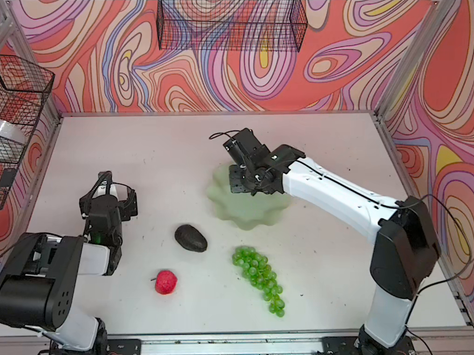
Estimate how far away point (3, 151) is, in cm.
74.4
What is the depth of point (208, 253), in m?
0.90
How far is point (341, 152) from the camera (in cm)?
114.2
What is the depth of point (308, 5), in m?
0.99
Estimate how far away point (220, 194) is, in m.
1.01
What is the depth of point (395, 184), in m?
1.08
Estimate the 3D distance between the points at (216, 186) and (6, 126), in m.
0.56
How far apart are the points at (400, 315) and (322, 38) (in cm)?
78.5
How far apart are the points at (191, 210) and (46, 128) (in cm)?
63.1
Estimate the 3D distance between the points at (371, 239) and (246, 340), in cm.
44.1
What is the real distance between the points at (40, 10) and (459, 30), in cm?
115.0
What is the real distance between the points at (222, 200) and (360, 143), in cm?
54.4
